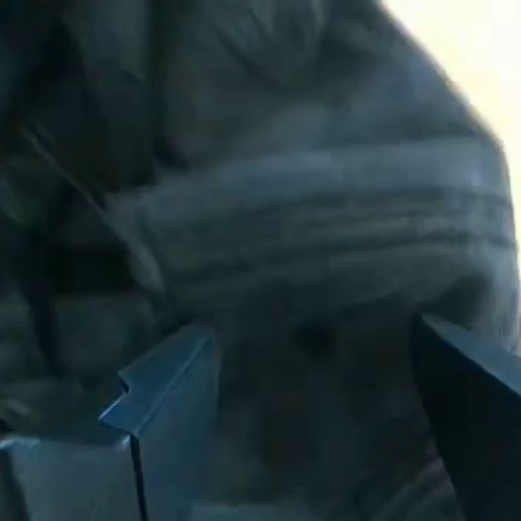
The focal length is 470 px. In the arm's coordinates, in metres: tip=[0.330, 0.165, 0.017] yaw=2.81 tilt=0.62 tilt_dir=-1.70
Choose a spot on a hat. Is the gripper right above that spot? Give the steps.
Hat: pixel (313, 246)
Spot straight below the gripper: (329, 346)
Gap right in the image ≈ -0.003 m
Gap up in the image ≈ 0.024 m
Image right, in the arm's axes = (cos(yaw), sin(yaw)) = (cos(2.81), sin(2.81)) = (-0.946, 0.326)
Image up, in the arm's axes = (-sin(yaw), cos(yaw)) = (-0.326, -0.946)
Move = gap right · image right + gap up · image up = -0.003 · (-0.946, 0.326) + 0.024 · (-0.326, -0.946) = (-0.005, -0.024) m
New position = tip + move = (0.330, 0.165) + (-0.005, -0.024) = (0.325, 0.141) m
Length of the move = √((-0.005)² + (-0.024)²) = 0.025 m
Lined up (within 0.02 m)? 0.025 ≥ 0.02, so no
